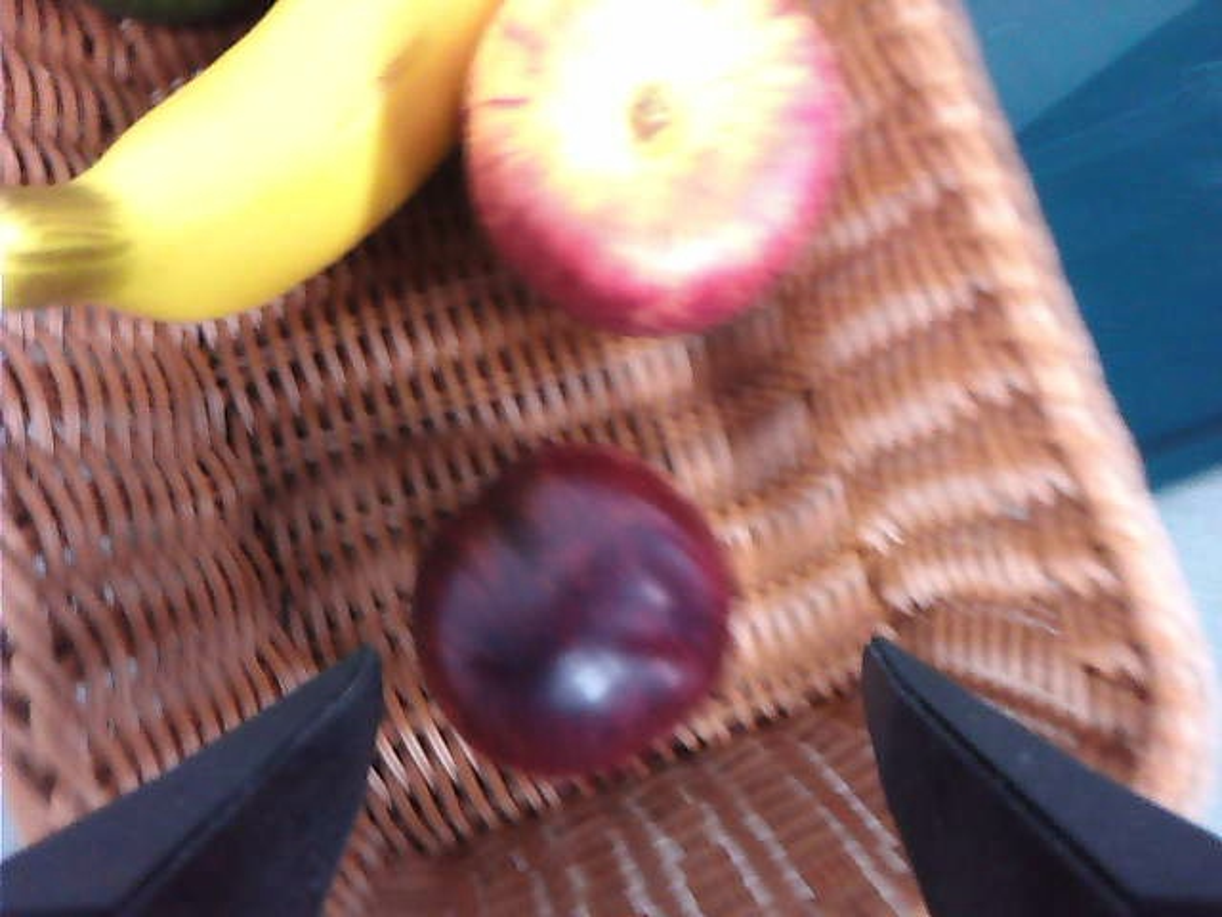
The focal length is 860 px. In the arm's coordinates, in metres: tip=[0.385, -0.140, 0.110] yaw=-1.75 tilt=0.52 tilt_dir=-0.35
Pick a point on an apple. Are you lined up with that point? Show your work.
Apple: at (653, 155)
Going straight down, the gripper lands at: (623, 661)
Gap right in the image ~ 0.005 m
Gap up in the image ~ 0.081 m
Image right, in the arm's axes = (cos(yaw), sin(yaw)) = (cos(-1.75), sin(-1.75)) = (-0.178, -0.984)
Image up, in the arm's axes = (-sin(yaw), cos(yaw)) = (0.984, -0.178)
Move = gap right * image right + gap up * image up = 0.005 * (-0.178, -0.984) + 0.081 * (0.984, -0.178) = (0.079, -0.019) m
Goal = tip + move = (0.385, -0.140) + (0.079, -0.019) = (0.464, -0.159) m
Length of the move = sqrt(0.079**2 + (-0.019)**2) = 0.081 m
Lined up (within 0.02 m)? 0.081 >= 0.02, so no
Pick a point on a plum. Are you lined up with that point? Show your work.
Plum: at (575, 608)
Going straight down, the gripper lands at: (623, 661)
Gap right in the image ~ -0.008 m
Gap up in the image ~ 0.008 m
Image right, in the arm's axes = (cos(yaw), sin(yaw)) = (cos(-1.75), sin(-1.75)) = (-0.178, -0.984)
Image up, in the arm's axes = (-sin(yaw), cos(yaw)) = (0.984, -0.178)
Move = gap right * image right + gap up * image up = -0.008 * (-0.178, -0.984) + 0.008 * (0.984, -0.178) = (0.009, 0.006) m
Goal = tip + move = (0.385, -0.140) + (0.009, 0.006) = (0.394, -0.134) m
Length of the move = sqrt(0.009**2 + 0.006**2) = 0.011 m
Lined up (within 0.02 m)? 0.011 < 0.02, so yes
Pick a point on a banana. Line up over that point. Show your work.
Banana: at (251, 172)
Going straight down, the gripper lands at: (623, 661)
Gap right in the image ~ -0.062 m
Gap up in the image ~ 0.080 m
Image right, in the arm's axes = (cos(yaw), sin(yaw)) = (cos(-1.75), sin(-1.75)) = (-0.178, -0.984)
Image up, in the arm's axes = (-sin(yaw), cos(yaw)) = (0.984, -0.178)
Move = gap right * image right + gap up * image up = -0.062 * (-0.178, -0.984) + 0.080 * (0.984, -0.178) = (0.090, 0.047) m
Goal = tip + move = (0.385, -0.140) + (0.090, 0.047) = (0.475, -0.093) m
Length of the move = sqrt(0.090**2 + 0.047**2) = 0.102 m
Already lined up (within 0.02 m)? 0.102 >= 0.02, so no
